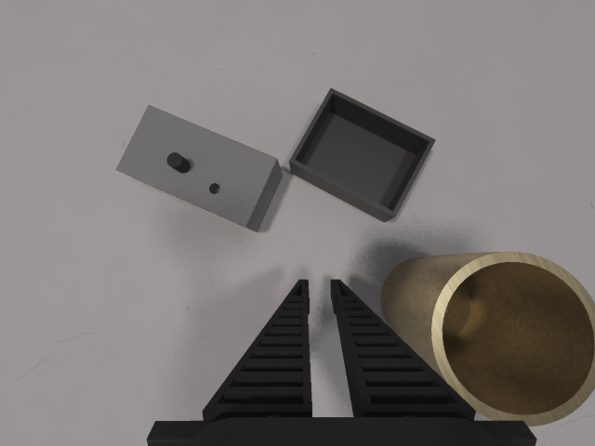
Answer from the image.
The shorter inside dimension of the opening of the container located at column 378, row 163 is 5.3 cm.
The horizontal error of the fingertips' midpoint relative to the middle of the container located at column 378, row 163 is 9.1 cm.
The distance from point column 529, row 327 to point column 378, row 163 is 13.5 cm.
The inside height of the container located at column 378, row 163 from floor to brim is 2.6 cm.
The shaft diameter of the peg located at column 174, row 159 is 0.9 cm.
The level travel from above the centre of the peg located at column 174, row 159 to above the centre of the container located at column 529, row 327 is 18.4 cm.
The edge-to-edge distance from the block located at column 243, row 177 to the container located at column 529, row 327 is 9.8 cm.
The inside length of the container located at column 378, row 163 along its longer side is 7.3 cm.
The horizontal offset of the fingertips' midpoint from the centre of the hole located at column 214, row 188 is 8.6 cm.
